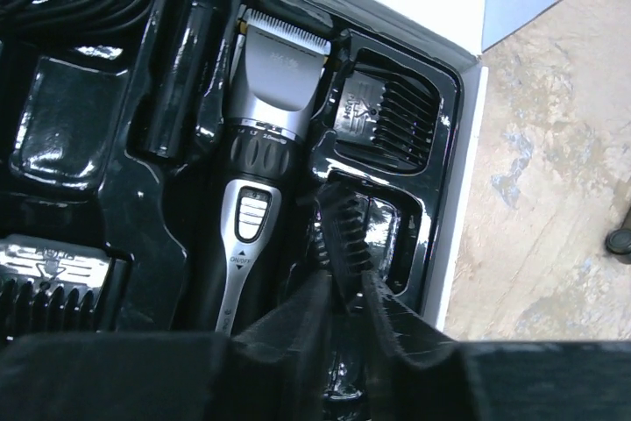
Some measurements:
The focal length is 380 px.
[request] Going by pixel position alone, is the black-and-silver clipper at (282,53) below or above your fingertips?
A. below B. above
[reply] B
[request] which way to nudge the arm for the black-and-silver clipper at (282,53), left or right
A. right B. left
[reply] B
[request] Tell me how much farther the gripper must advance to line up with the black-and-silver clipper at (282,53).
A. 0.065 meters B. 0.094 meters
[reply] B
